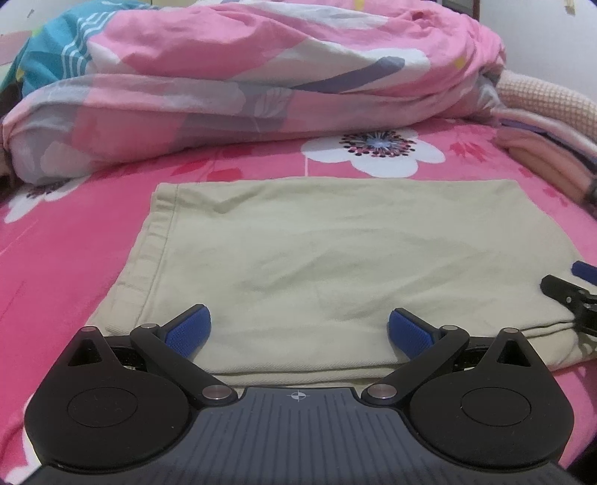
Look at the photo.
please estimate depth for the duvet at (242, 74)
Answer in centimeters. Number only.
32.2
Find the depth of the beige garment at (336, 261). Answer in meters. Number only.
0.188
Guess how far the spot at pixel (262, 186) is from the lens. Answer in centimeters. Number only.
24.6
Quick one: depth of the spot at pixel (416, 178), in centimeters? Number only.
34.7
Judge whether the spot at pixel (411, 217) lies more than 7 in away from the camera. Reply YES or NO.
YES.
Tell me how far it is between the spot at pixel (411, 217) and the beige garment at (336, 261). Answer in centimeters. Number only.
8.9
